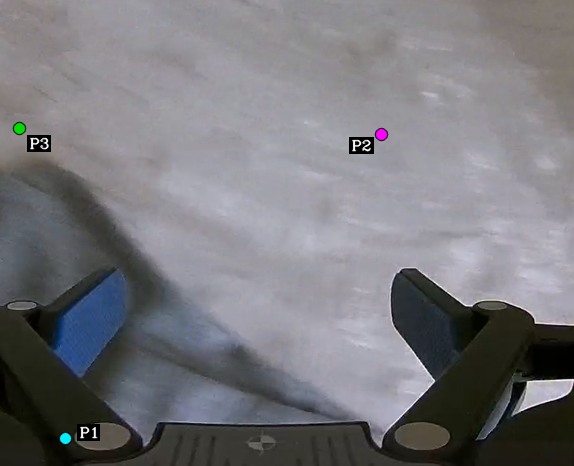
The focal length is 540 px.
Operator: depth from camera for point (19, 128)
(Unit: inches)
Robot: 13.5
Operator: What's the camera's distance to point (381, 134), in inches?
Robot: 22.8
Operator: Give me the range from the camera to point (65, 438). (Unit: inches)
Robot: 2.5
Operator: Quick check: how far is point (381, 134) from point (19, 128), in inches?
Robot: 14.8
